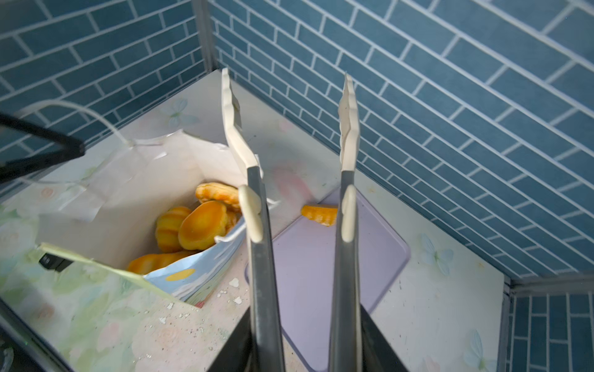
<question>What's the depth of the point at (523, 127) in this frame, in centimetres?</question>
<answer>It's 39.0 cm away.</answer>
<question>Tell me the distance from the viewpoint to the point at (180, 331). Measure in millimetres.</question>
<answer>The depth is 412 mm.</answer>
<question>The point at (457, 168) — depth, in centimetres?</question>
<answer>About 51.0 cm from the camera.</answer>
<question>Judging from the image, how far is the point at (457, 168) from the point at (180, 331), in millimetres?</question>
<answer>I'd say 700 mm.</answer>
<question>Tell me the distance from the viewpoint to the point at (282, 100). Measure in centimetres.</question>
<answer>The camera is 67.5 cm from the point at (282, 100).</answer>
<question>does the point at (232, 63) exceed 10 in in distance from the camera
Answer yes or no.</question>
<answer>yes</answer>
